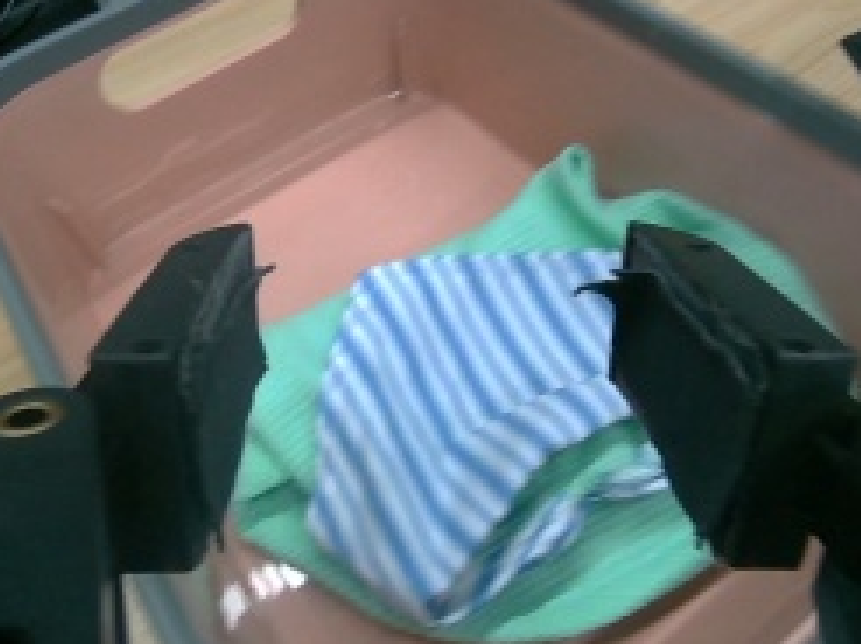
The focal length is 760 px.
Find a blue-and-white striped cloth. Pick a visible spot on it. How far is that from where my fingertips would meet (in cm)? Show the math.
Where the fingertips would meet: at (453, 308), depth ≈ 11.2 cm
Blue-and-white striped cloth: at (463, 390), depth ≈ 22.0 cm
Ahead = object depth - fingertip depth = 22.0 - 11.2 = 10.8 cm
Right of the fingertips ≈ 1.3 cm
Down from the fingertips ≈ 2.6 cm
Straight-line distance = sqrt(ahead^2 + right^2 + down^2) = sqrt(10.8^2 + 1.3^2 + 2.6^2) = 11.2 cm
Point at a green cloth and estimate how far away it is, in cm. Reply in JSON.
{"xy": [635, 554], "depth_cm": 20.6}
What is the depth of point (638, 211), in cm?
24.9
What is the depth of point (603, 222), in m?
0.247
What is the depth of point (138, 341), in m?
0.079
